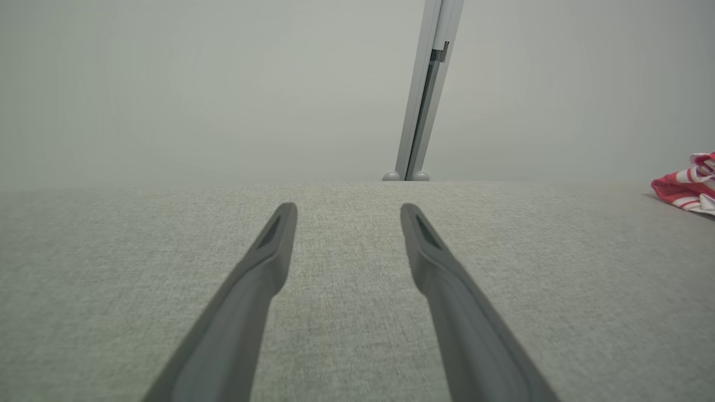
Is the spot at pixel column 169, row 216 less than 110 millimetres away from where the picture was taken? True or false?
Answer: false
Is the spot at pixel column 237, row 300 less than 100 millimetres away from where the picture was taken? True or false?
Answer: true
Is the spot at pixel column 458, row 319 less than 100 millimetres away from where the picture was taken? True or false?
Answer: true
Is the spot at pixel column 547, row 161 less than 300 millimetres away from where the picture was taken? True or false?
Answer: false
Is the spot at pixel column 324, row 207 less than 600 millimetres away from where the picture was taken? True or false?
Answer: true
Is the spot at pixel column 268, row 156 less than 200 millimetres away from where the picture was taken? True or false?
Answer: false
